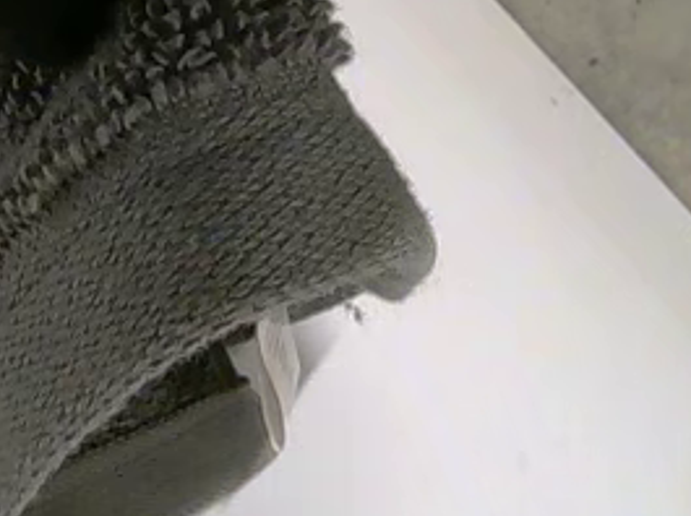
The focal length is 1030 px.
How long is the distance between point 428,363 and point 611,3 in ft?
1.325

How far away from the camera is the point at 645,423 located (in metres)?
0.392

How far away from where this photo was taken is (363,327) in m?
0.289

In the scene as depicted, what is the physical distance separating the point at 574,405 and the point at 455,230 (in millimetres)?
71

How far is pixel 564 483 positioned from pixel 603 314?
12.6 centimetres

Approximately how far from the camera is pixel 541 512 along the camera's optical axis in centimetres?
30.2

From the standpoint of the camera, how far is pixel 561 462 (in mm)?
327

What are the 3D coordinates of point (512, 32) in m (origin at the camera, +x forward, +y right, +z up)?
(0.628, 0.100, 0.137)

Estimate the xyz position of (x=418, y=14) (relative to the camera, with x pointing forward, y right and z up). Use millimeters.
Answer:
(517, 36, 123)

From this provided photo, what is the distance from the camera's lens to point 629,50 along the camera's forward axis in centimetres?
64.2

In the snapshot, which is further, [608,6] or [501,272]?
[608,6]

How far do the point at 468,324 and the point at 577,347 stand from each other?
2.80 inches

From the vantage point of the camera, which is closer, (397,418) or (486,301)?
(397,418)

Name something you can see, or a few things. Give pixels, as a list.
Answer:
- towel (66, 241)

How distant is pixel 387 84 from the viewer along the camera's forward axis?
42.5cm

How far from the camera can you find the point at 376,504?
0.250 metres

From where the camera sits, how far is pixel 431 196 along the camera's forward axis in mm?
380
